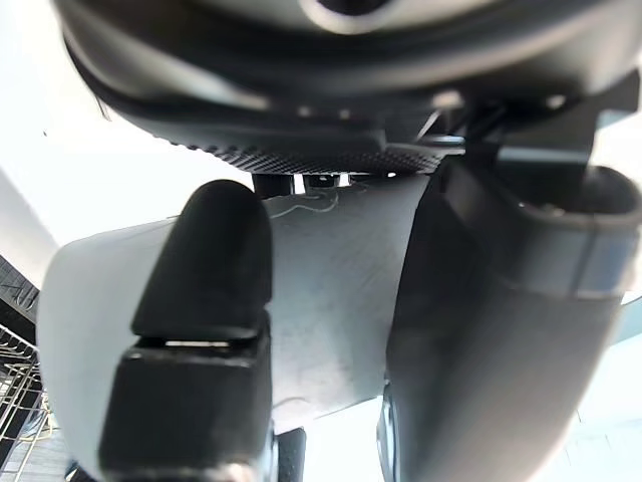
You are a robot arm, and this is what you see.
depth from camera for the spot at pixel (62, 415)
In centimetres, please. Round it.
Around 7 cm.
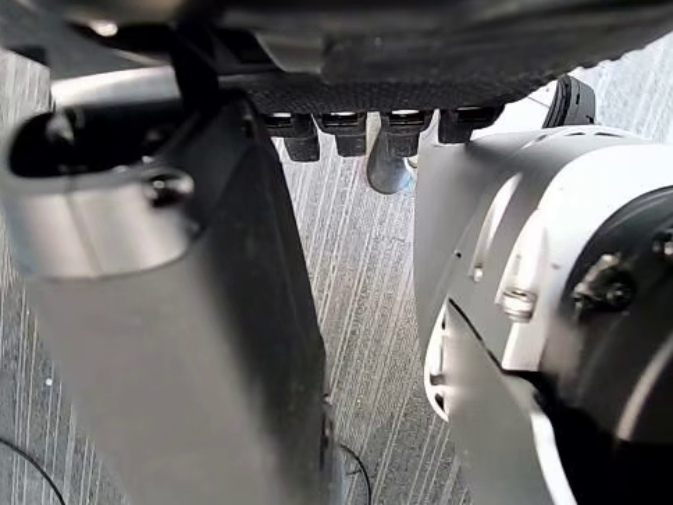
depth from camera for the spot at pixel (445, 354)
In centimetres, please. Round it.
Around 17 cm.
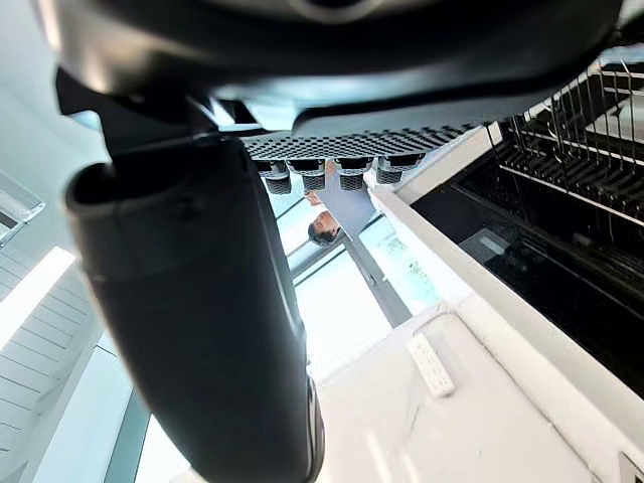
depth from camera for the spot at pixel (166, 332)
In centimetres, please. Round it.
Around 5 cm.
